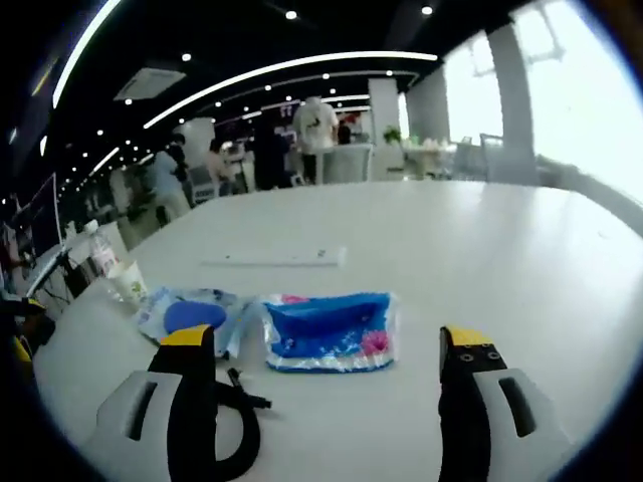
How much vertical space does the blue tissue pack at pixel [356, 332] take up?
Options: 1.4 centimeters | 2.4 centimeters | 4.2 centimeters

4.2 centimeters

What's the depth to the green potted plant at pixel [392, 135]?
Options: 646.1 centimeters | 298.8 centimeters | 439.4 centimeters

298.8 centimeters

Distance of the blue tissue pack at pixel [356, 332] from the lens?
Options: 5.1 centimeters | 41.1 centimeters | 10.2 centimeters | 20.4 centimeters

20.4 centimeters

